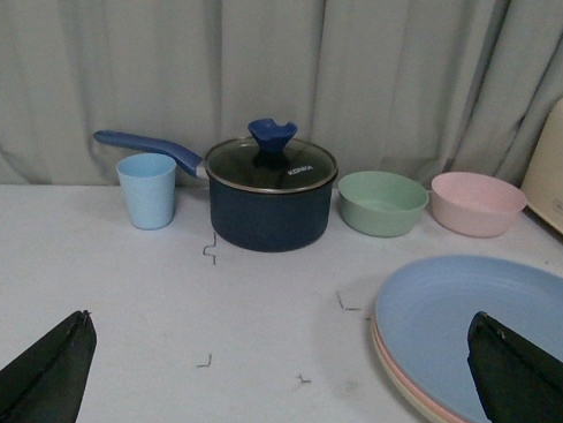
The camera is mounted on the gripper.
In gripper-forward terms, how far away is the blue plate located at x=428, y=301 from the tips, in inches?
Something like 11.7 in.
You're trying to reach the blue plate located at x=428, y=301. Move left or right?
Easy: right.
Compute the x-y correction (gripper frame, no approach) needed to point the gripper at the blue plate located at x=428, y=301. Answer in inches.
You'd move 7.9 in to the right and 9.7 in down.
